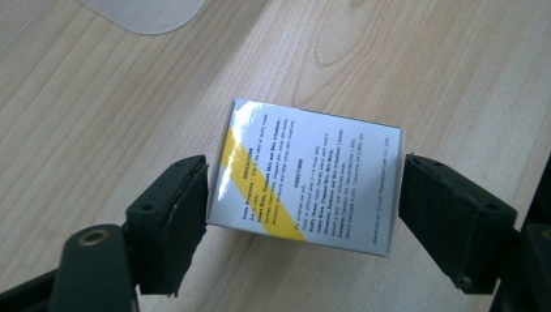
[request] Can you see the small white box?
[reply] Yep
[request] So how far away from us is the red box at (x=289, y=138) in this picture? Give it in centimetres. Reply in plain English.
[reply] I can't see the red box here.
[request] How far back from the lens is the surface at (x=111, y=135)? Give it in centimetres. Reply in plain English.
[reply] The surface at (x=111, y=135) lies at roughly 14.4 cm from the camera.
